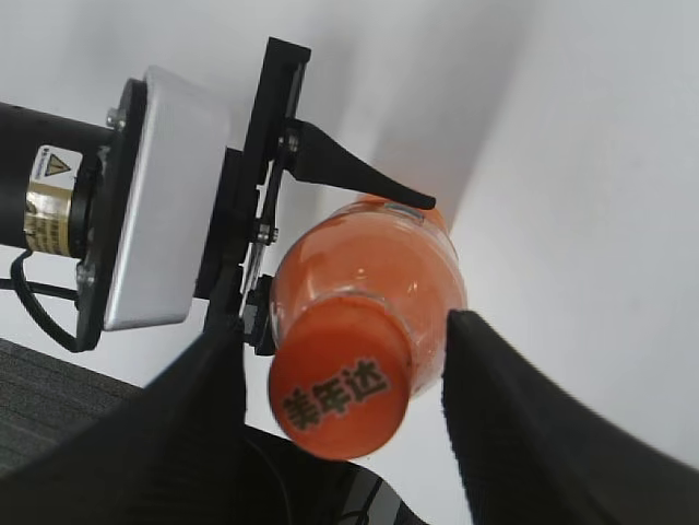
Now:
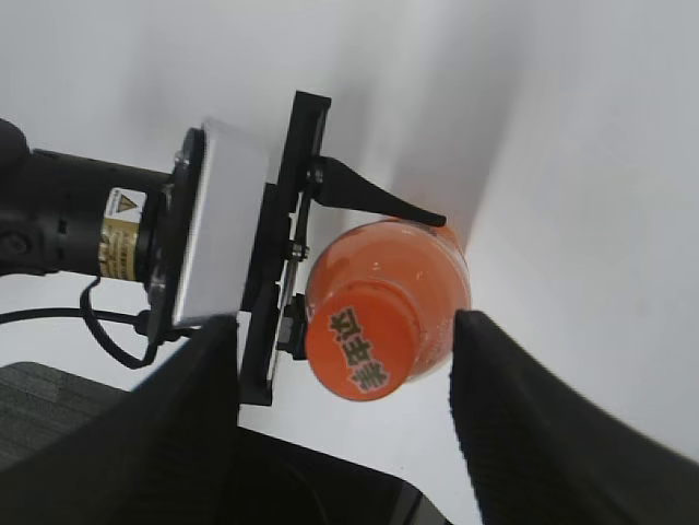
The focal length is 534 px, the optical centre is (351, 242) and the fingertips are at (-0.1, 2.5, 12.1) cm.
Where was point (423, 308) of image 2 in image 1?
[417, 335]
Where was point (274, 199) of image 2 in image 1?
[238, 168]
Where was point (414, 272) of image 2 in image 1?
[406, 285]
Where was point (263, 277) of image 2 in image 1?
[224, 260]
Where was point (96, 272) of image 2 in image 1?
[24, 246]
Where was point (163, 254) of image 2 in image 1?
[95, 238]
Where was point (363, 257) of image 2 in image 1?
[344, 257]
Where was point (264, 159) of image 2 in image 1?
[225, 125]
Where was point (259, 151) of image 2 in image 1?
[218, 115]
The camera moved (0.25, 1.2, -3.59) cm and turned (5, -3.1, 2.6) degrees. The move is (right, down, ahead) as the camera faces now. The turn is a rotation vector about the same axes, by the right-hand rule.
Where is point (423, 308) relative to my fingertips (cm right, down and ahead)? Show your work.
Match in image 1: (417, 335)
Lens distortion: small
With the camera's turn undone = (417, 335) rotated by (-5, 3.1, -2.6) degrees = (453, 381)
Shift in y = 381 - 308 = 73 px
Pixels from centre = 381 - 242 = 139 px
Depth = (focal length × move down - pixels from centre × move ahead) / shift = (534 × 1.2 - 139 × (-3.59)) / 73 = (640.8 - (-499.01)) / 73 = 1139.81 / 73 = 15.6 cm
Right of the camera = (x - centre x) × depth / focal length = (423 - 351) × 15.6 / 534 = 2.1 cm
Down from the camera = (y - centre y) × depth / focal length = (308 - 242) × 15.6 / 534 = 1.9 cm
Offset = (right, down, depth) - fingertips = (2.1, 1.9, 15.6) - (-0.1, 2.5, 12.1) = (2.2, -0.6, 3.5) cm
Between the fingers? no
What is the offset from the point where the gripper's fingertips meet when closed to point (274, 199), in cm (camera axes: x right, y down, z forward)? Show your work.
Match in image 1: (238, 168)
Lens distortion: small
With the camera's turn undone = (238, 168) rotated by (-5, 3.1, -2.6) degrees = (267, 220)
Shift in y = 220 - 199 = 21 px
Pixels from centre = 220 - 242 = -22 px
Depth = (focal length × move down - pixels from centre × move ahead) / shift = (534 × 1.2 - (-22) × (-3.59)) / 21 = (640.8 - 78.98) / 21 = 561.82 / 21 = 26.8 cm
Right of the camera = (x - centre x) × depth / focal length = (274 - 351) × 26.8 / 534 = -3.9 cm
Down from the camera = (y - centre y) × depth / focal length = (199 - 242) × 26.8 / 534 = -2.2 cm
Offset = (right, down, depth) - fingertips = (-3.9, -2.2, 26.8) - (-0.1, 2.5, 12.1) = (-3.8, -4.7, 14.7) cm
Between the fingers? no
